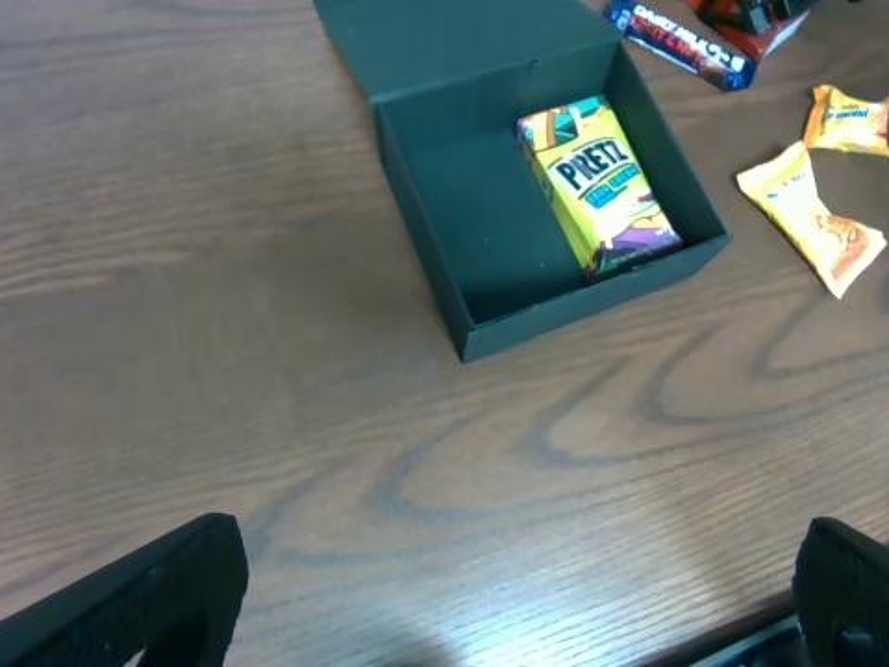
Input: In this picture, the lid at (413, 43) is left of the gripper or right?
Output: Left.
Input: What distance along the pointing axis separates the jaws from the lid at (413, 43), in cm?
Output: 43.2 centimetres.
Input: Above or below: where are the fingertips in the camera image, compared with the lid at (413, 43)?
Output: Below.
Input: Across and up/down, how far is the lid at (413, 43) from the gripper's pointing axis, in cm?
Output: Left by 7.7 centimetres, up by 7.0 centimetres.
